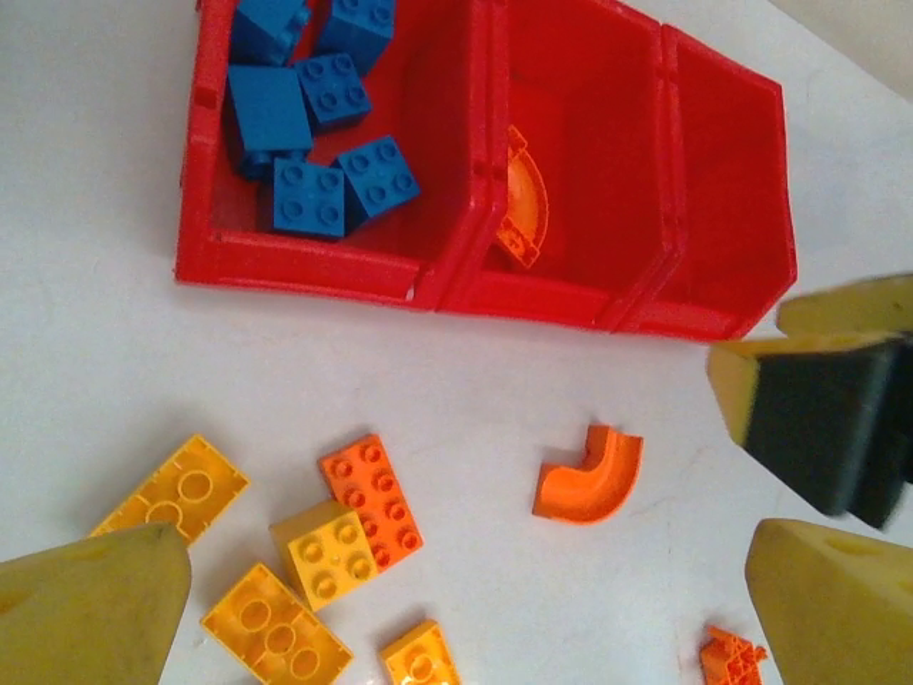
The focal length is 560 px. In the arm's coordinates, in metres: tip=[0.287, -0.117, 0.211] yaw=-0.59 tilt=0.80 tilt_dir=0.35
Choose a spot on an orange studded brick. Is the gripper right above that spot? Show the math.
Orange studded brick: pixel (360, 474)
Where the gripper would land: (249, 481)
Gap right in the image ≈ 0.052 m
Gap up in the image ≈ 0.002 m
Image right, in the arm's axes = (cos(yaw), sin(yaw)) = (cos(-0.59), sin(-0.59)) = (0.831, -0.556)
Image up, in the arm's axes = (-sin(yaw), cos(yaw)) = (0.556, 0.831)
Move = gap right × image right + gap up × image up = 0.052 × (0.831, -0.556) + 0.002 × (0.556, 0.831) = (0.044, -0.027) m
New position = tip + move = (0.287, -0.117) + (0.044, -0.027) = (0.331, -0.144) m
Length of the move = √(0.044² + (-0.027)²) = 0.052 m
Lined up (within 0.02 m)? 0.052 ≥ 0.02, so no
